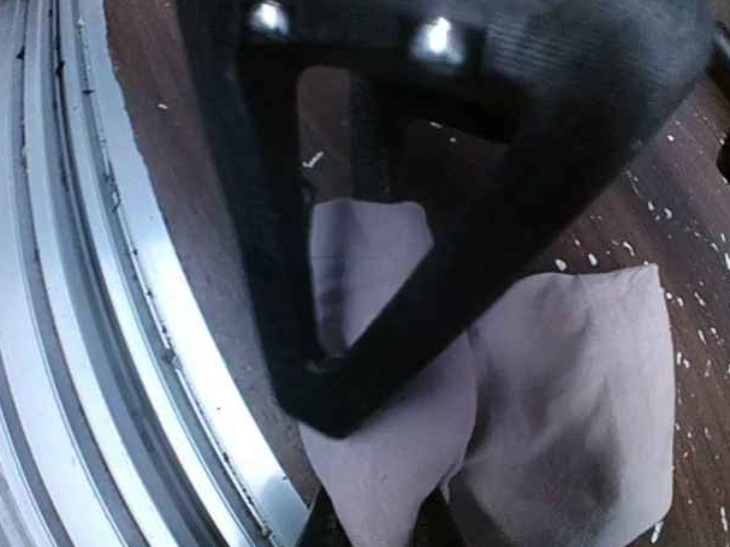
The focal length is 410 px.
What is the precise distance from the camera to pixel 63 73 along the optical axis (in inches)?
6.27

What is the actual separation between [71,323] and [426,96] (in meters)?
0.128

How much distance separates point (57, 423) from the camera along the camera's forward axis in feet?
0.327

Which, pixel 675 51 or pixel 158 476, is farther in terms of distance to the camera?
pixel 158 476

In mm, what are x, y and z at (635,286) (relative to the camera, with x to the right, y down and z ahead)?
(79, 4, 101)

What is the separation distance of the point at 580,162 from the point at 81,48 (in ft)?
0.807

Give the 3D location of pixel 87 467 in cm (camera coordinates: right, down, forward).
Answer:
(-8.7, 6.1, 9.8)

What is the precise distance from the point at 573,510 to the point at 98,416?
141 mm

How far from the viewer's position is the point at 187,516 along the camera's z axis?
0.108 metres

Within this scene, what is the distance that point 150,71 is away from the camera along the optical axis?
0.137 metres

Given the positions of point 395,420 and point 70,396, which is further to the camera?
point 70,396

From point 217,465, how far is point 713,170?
0.792 feet

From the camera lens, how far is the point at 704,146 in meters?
0.142

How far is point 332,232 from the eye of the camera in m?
0.086

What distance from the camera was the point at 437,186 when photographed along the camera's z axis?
0.126 meters

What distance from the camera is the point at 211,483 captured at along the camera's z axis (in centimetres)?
11.6

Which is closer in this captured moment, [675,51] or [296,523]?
[675,51]

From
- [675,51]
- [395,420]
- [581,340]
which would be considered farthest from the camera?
[581,340]

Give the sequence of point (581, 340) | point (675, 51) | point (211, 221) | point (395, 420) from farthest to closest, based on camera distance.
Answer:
1. point (211, 221)
2. point (581, 340)
3. point (395, 420)
4. point (675, 51)

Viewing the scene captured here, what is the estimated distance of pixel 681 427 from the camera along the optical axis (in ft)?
0.353

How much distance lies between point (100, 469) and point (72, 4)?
0.874 ft

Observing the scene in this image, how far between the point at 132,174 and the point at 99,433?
9.9cm

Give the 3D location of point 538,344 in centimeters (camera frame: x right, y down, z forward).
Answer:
(4.7, 1.9, 10.3)
